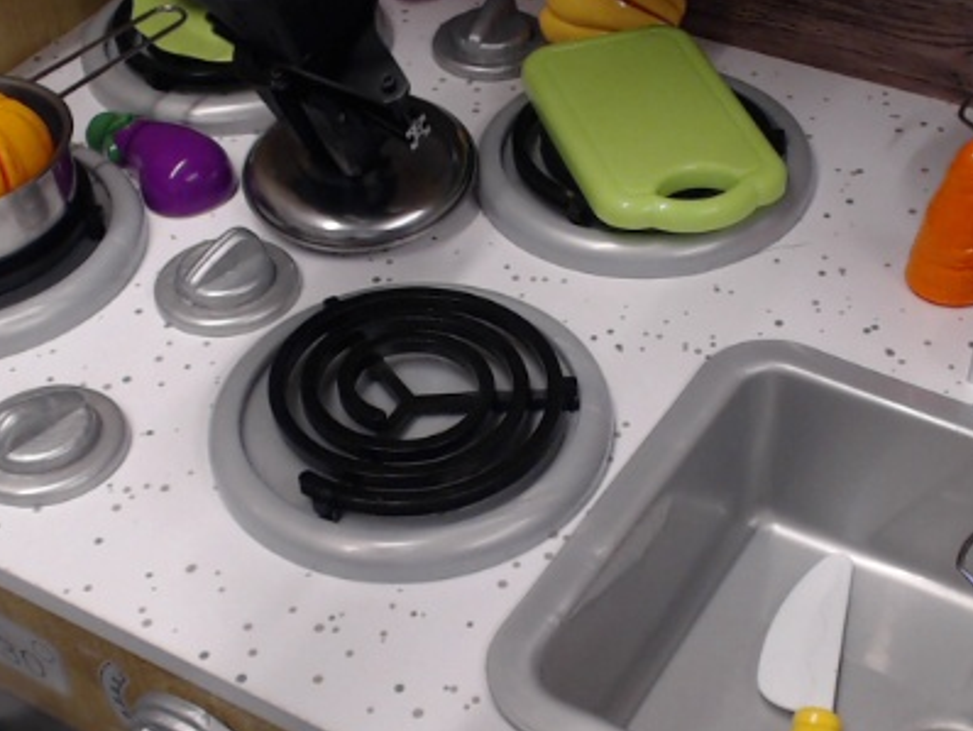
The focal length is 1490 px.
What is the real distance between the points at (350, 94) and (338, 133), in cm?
1.6
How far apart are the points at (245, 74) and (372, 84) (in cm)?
6.3
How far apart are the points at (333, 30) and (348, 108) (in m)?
0.026
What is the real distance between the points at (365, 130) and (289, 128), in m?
0.042
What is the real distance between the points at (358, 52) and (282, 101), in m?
0.052
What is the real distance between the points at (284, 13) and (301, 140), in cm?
8.4
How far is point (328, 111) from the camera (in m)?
0.512
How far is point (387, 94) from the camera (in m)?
0.491
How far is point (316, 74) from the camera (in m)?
0.500
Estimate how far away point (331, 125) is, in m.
0.516
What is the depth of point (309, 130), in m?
0.561
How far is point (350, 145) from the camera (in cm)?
52.3
